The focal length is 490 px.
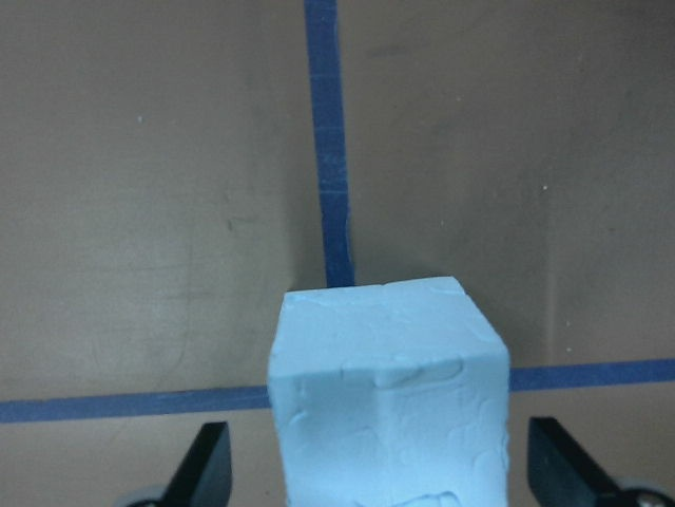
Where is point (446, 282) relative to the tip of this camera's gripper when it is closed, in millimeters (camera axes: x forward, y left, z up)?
(7, -25, 48)

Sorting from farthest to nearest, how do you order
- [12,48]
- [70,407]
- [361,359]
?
[70,407], [12,48], [361,359]

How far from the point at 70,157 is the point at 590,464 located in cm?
17.7

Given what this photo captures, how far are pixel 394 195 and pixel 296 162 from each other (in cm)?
3.5

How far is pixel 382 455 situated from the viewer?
0.125m

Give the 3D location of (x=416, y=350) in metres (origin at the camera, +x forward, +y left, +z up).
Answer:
(0.124, -0.019, -0.024)

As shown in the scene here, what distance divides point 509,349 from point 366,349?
80 mm

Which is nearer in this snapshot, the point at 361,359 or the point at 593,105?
the point at 361,359

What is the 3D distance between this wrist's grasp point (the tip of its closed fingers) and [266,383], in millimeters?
48

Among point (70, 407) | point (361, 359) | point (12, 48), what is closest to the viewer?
point (361, 359)

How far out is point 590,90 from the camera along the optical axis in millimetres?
157

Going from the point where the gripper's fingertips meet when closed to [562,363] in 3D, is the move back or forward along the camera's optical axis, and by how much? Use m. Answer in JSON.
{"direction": "forward", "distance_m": 0.024}

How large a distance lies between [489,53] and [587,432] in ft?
0.486

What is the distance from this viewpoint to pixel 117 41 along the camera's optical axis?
6.02 inches

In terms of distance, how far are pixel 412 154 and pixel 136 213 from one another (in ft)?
0.315

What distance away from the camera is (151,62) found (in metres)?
0.155

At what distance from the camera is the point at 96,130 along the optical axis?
160 millimetres

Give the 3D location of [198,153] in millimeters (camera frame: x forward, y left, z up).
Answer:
(163, 47, 33)

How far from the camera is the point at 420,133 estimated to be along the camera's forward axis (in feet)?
0.528

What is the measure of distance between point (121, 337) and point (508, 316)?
14.2 centimetres

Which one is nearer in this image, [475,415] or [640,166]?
[475,415]

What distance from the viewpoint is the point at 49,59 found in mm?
154

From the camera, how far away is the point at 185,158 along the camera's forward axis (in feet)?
0.535

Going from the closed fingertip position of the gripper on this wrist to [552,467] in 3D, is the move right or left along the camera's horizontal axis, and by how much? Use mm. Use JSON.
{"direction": "right", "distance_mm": 44}

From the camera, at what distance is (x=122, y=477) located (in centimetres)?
19.9

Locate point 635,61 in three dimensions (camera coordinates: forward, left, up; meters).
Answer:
(0.155, -0.094, 0.061)
